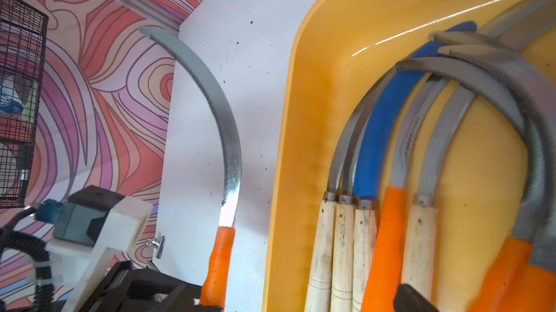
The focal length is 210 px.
If the gripper pulled the blue blade @ (x=397, y=90) sideways toward itself, which way would the blue blade @ (x=397, y=90) slide, right or left, from the camera's view?
Options: right | left
left
Sweeping your eyes across from the left edge, would the blue blade @ (x=397, y=90) be seen after or before the midpoint?
Options: before | after
after
